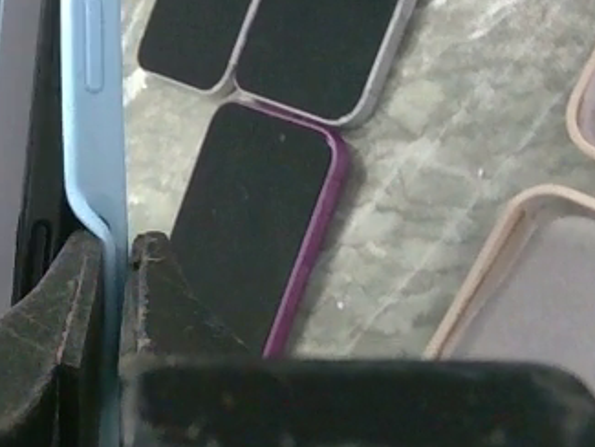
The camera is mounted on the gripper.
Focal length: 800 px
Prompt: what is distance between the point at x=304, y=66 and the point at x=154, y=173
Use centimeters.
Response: around 9.6 centimeters

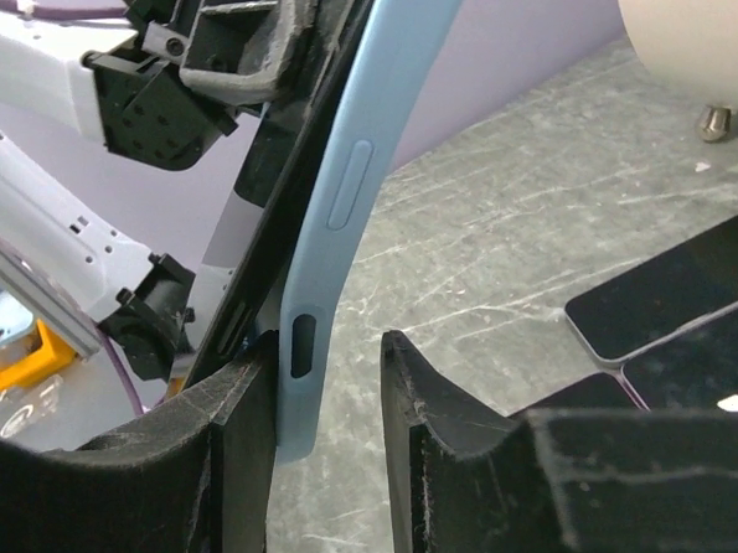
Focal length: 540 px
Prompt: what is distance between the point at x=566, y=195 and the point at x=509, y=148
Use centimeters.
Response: around 14.2 centimeters

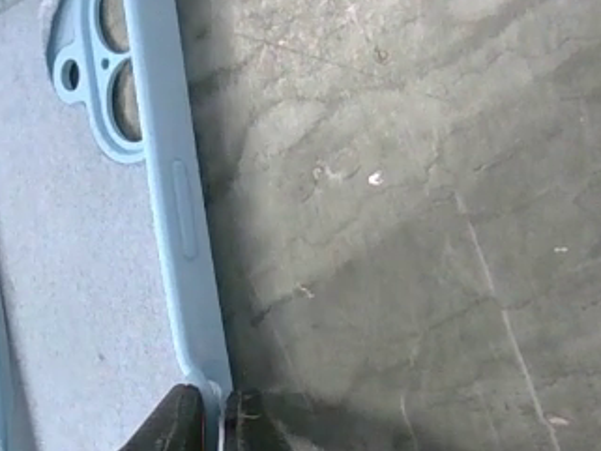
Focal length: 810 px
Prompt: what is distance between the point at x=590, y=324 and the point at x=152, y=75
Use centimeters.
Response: around 8.5 centimeters

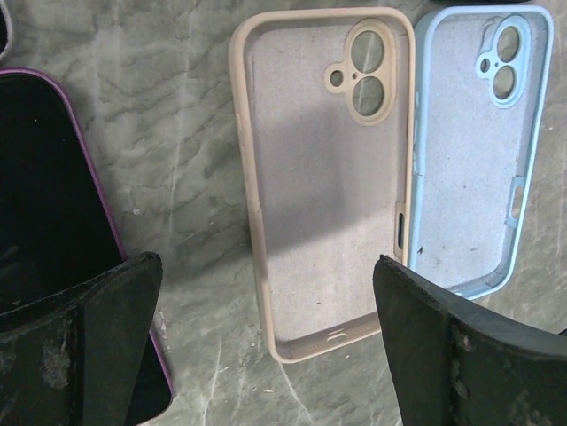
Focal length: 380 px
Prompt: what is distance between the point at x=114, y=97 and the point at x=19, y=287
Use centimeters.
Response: around 7.2 centimeters

